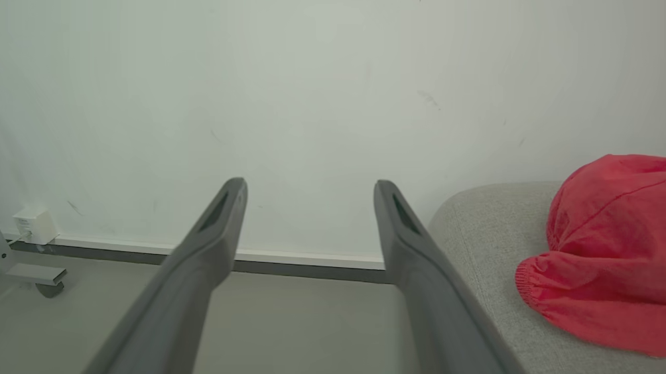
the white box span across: 9.4 cm
